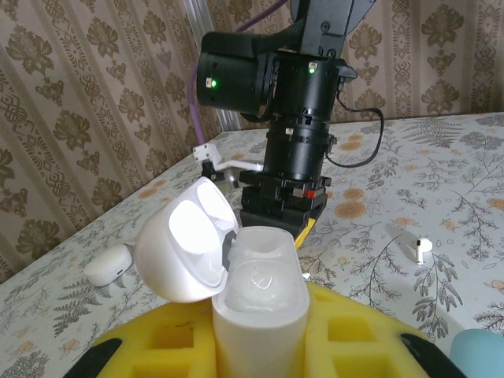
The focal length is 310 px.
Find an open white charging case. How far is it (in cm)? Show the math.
Pixel: (256, 295)
Endpoints: (170, 202), (296, 352)
Size in the image = √((296 − 170)² + (352 − 202)²) = 196 px
Real size ≈ 4.3 cm
Depth = focal length × real size ÷ size in the image = 310 × 4.3 ÷ 196 = 6.8 cm
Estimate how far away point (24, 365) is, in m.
0.305
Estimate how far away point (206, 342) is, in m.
0.064
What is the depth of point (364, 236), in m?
0.352
